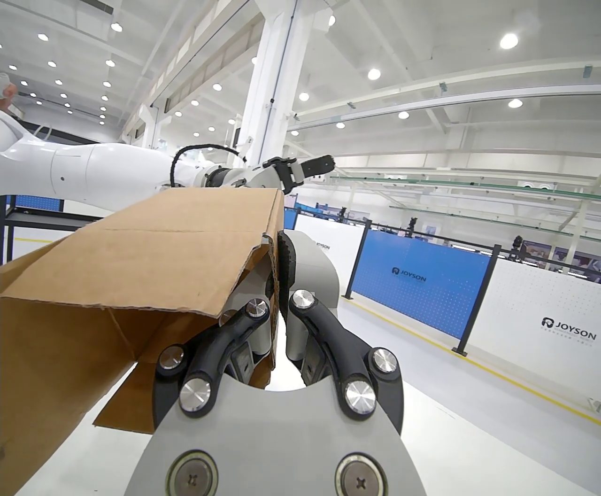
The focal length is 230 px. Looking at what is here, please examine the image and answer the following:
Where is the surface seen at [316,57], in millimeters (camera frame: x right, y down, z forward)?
(509, -2936, 3420)

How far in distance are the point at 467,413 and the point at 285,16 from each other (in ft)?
12.895

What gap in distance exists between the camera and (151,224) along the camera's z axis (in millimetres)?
102

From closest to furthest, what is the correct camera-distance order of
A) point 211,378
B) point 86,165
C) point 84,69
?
point 211,378 < point 86,165 < point 84,69

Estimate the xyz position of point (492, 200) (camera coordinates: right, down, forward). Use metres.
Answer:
(4.052, -0.825, 4.088)

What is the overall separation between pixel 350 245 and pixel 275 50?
259.0 centimetres

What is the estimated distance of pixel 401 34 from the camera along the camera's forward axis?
9.011 feet

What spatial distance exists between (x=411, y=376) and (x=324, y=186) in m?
5.012

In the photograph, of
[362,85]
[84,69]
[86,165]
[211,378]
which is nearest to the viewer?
[211,378]

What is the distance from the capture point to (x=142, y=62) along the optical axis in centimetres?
434.4

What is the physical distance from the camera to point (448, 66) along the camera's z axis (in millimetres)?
3014

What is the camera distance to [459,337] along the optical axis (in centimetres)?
229.4

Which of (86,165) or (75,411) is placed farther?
(86,165)

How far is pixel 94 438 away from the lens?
226 mm

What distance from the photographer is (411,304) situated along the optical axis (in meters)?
2.674

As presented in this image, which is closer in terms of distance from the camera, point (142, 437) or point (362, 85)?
point (142, 437)

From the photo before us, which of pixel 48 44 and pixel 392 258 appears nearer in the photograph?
pixel 392 258

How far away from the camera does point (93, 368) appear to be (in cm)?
10.9

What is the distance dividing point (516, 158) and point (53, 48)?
29.040ft

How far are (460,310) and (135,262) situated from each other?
303.4cm

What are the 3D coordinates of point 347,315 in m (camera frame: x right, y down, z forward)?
(0.718, 0.842, 2.599)

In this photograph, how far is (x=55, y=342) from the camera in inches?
3.63

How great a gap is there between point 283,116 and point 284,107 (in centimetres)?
9.7
